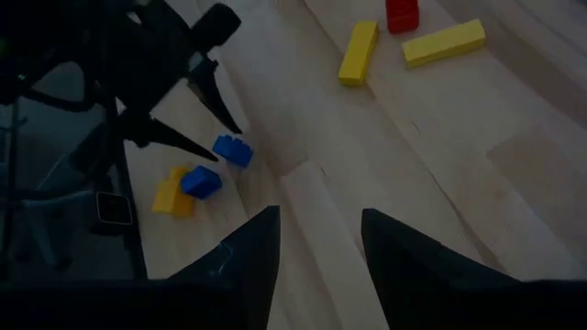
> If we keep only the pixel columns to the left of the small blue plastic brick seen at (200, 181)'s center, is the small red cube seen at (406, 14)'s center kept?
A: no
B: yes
A
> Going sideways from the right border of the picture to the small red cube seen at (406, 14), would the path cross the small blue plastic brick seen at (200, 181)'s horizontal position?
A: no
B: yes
A
